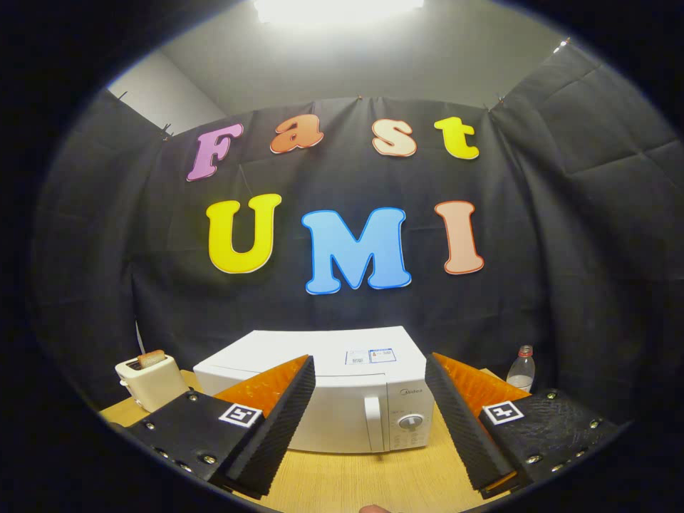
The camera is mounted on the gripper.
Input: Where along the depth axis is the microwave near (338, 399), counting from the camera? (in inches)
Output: 10.4 inches
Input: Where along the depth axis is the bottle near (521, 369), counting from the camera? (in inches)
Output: 11.3 inches
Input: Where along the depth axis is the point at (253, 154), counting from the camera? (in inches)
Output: 33.6 inches
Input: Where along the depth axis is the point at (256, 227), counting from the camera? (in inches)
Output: 31.4 inches
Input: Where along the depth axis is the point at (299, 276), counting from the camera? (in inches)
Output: 30.2 inches
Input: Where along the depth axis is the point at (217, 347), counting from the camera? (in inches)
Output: 28.3 inches
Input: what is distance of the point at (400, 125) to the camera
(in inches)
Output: 33.1 inches
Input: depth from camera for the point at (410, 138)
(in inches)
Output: 32.6 inches
